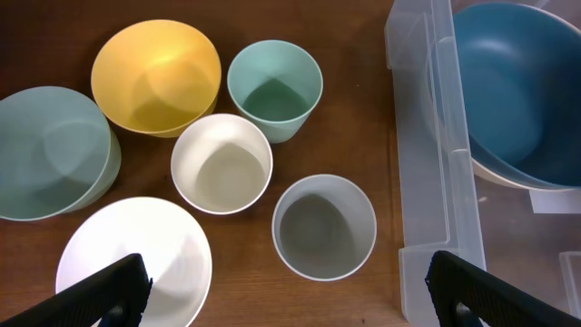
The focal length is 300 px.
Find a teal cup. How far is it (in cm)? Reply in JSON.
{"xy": [59, 144], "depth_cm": 29.6}
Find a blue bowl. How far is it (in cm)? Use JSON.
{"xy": [519, 44], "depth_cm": 33.0}
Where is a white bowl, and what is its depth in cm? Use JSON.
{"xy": [142, 225], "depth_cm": 27.0}
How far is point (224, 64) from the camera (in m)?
0.336
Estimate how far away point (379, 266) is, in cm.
29.1
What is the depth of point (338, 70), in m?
0.344
